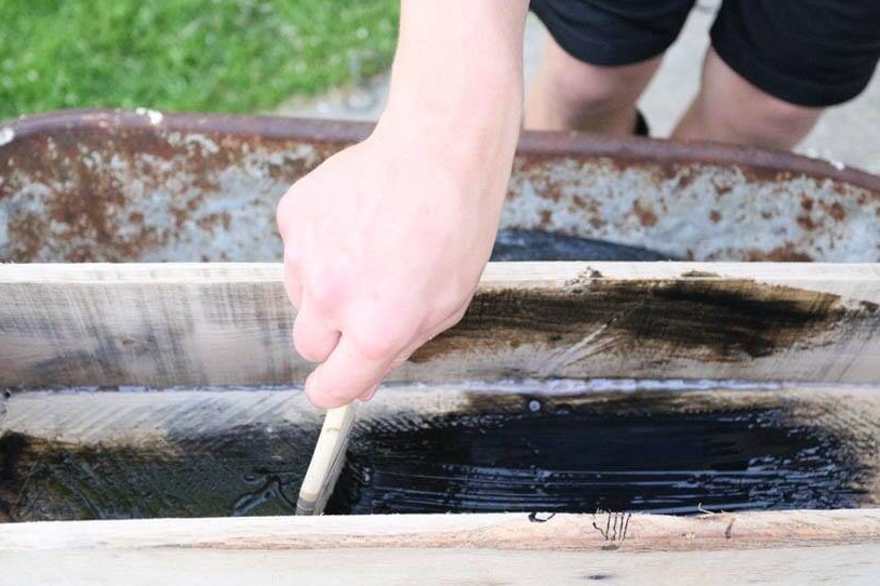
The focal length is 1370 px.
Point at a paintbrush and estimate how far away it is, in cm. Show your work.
Position in the image: (327, 460)
Edge pixels: (306, 515), (354, 400)
Apparent size = √((354 - 306)² + (515 - 400)²) = 125 px
True size ≈ 5.5 cm
Distance from the camera = focal length × true size / apparent size = 1370 × 5.5 / 125 = 60.3 cm
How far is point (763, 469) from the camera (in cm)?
68.2
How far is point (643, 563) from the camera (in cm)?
56.9
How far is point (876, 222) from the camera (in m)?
0.73
